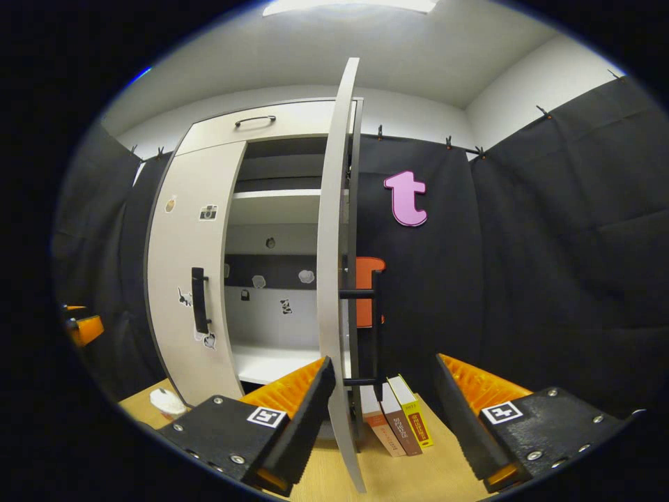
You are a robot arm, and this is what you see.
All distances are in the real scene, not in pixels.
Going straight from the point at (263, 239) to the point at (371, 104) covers one hundred ninety-four centimetres.
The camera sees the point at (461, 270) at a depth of ninety-six centimetres.
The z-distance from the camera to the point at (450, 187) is one hundred five centimetres.
